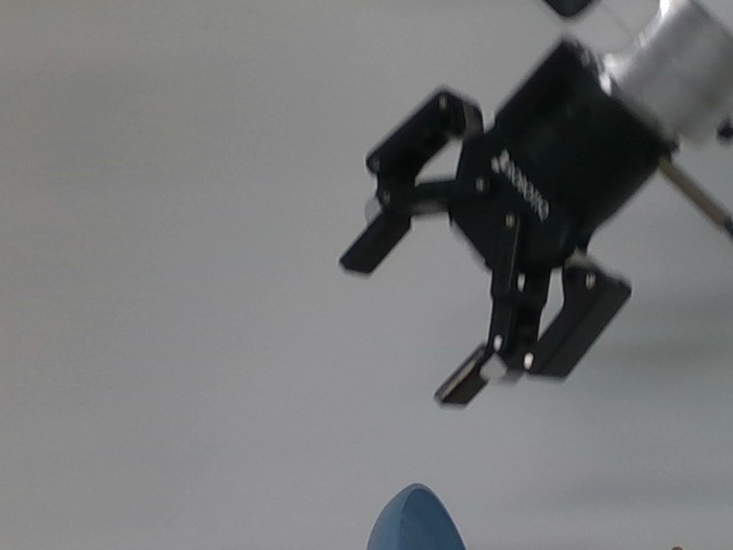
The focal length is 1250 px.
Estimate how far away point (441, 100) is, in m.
0.602
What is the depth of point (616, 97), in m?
0.578
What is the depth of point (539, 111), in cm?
54.6
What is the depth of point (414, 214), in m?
0.630
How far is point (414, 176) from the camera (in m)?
0.636
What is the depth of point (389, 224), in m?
0.622
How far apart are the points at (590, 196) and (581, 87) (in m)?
0.048
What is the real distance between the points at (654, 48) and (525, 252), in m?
0.112
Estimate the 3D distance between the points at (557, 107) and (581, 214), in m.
0.049
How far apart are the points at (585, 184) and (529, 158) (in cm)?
2.7
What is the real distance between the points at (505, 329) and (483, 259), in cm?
3.8
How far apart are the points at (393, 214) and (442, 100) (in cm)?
6.2
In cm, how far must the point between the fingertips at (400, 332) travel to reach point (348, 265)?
4.4
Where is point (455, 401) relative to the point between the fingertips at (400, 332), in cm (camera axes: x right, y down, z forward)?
2.9, 3.3, -2.8
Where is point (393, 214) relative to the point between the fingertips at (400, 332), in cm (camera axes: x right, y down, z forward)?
-0.3, -5.8, -0.1
